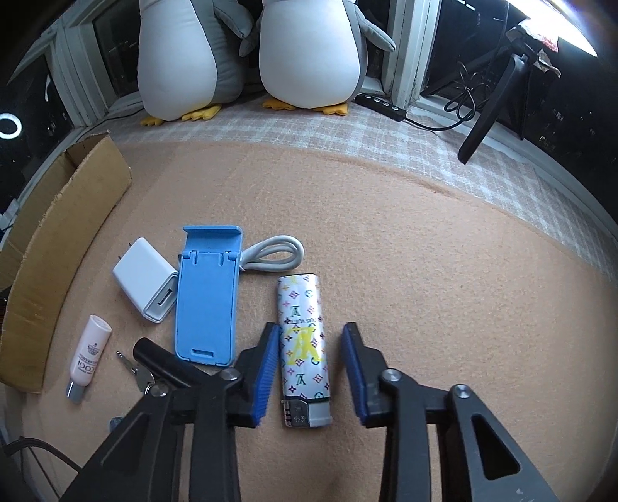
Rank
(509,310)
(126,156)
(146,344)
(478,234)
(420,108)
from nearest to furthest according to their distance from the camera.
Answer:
1. (146,344)
2. (509,310)
3. (478,234)
4. (126,156)
5. (420,108)

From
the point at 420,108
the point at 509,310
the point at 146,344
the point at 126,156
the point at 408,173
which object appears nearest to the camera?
the point at 146,344

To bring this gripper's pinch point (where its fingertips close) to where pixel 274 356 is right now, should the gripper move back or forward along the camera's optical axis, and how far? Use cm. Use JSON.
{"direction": "back", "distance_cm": 2.6}

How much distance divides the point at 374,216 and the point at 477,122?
0.578 feet

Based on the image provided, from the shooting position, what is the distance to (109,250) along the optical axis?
0.153 meters

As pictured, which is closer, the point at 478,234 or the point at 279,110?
the point at 478,234

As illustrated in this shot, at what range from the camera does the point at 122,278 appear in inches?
4.57

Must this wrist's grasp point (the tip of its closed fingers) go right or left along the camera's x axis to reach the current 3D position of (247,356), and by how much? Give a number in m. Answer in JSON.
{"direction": "left", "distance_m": 0.027}

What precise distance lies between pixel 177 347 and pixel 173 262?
0.061m

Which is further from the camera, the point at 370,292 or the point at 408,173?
the point at 408,173

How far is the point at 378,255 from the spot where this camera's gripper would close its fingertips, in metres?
0.065

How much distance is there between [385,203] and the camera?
0.168m

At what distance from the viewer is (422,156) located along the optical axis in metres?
0.200

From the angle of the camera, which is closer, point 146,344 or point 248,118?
point 146,344

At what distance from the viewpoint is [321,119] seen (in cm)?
23.0

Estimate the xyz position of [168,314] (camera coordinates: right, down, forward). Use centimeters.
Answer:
(-8.9, 2.9, 13.0)

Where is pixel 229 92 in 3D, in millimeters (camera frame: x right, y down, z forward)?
(-102, -225, 230)

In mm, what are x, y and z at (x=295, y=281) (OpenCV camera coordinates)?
(-8, 7, 129)

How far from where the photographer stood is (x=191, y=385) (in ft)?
0.328

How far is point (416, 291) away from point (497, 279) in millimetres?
75

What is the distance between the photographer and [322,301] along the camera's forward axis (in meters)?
0.135

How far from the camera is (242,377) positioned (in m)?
0.076

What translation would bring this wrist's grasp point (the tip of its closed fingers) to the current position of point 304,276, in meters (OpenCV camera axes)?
(-0.004, -0.032, 0.002)

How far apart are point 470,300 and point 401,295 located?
53mm

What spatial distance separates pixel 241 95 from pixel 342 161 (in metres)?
0.224

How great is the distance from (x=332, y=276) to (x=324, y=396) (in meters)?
0.069

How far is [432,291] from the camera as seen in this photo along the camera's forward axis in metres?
0.136
